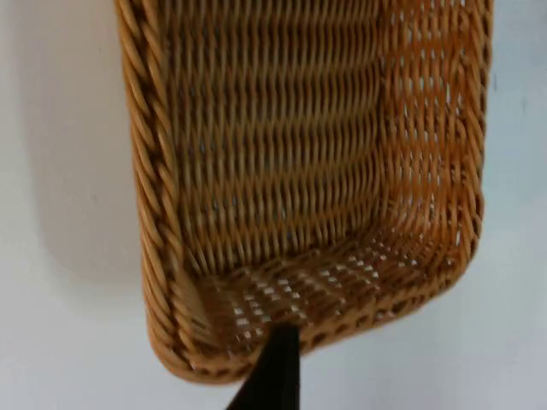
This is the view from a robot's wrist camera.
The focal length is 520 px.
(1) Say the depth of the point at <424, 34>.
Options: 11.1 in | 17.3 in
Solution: 11.1 in
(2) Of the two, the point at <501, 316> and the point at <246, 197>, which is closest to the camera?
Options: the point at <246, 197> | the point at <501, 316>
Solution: the point at <246, 197>
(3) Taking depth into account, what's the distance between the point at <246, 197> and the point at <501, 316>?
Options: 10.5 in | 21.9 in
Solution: 10.5 in
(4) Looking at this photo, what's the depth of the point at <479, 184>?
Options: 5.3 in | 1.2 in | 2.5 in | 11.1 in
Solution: 11.1 in
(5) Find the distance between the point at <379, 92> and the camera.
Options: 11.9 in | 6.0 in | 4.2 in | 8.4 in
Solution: 11.9 in
